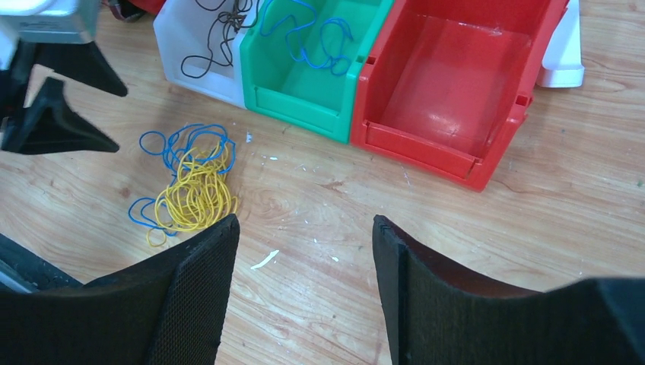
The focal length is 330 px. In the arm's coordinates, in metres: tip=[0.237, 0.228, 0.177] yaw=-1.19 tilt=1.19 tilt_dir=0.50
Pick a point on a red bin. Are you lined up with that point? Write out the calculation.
Red bin: at (449, 98)
Going straight down, the gripper lands at: (363, 255)
Gap right in the image ~ 0.090 m
Gap up in the image ~ 0.146 m
Image right, in the arm's axes = (cos(yaw), sin(yaw)) = (cos(-1.19), sin(-1.19)) = (0.372, -0.928)
Image up, in the arm's axes = (-sin(yaw), cos(yaw)) = (0.928, 0.372)
Move = gap right * image right + gap up * image up = 0.090 * (0.372, -0.928) + 0.146 * (0.928, 0.372) = (0.169, -0.029) m
Goal = tip + move = (0.237, 0.228) + (0.169, -0.029) = (0.406, 0.199) m
Distance to move = sqrt(0.169**2 + (-0.029)**2) = 0.171 m
Lined up (within 0.02 m)? 0.171 >= 0.02, so no
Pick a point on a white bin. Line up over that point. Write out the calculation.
White bin: at (179, 46)
Going straight down, the gripper lands at: (363, 255)
Gap right in the image ~ -0.196 m
Gap up in the image ~ 0.232 m
Image right, in the arm's axes = (cos(yaw), sin(yaw)) = (cos(-1.19), sin(-1.19)) = (0.372, -0.928)
Image up, in the arm's axes = (-sin(yaw), cos(yaw)) = (0.928, 0.372)
Move = gap right * image right + gap up * image up = -0.196 * (0.372, -0.928) + 0.232 * (0.928, 0.372) = (0.142, 0.268) m
Goal = tip + move = (0.237, 0.228) + (0.142, 0.268) = (0.379, 0.496) m
Distance to move = sqrt(0.142**2 + 0.268**2) = 0.303 m
Lined up before the move (within 0.02 m)? 0.303 >= 0.02, so no
